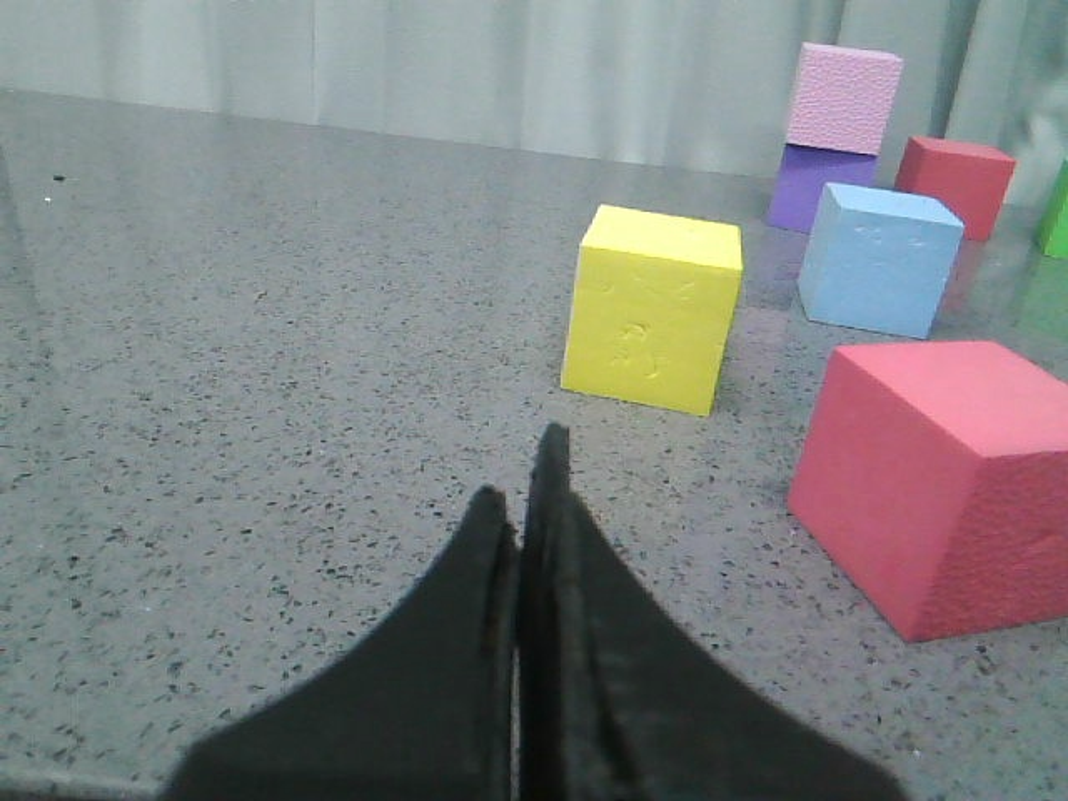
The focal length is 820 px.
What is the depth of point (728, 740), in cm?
6.3
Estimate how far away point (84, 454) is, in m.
0.256
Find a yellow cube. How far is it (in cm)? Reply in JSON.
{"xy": [651, 306], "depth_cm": 30.6}
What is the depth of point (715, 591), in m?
0.229
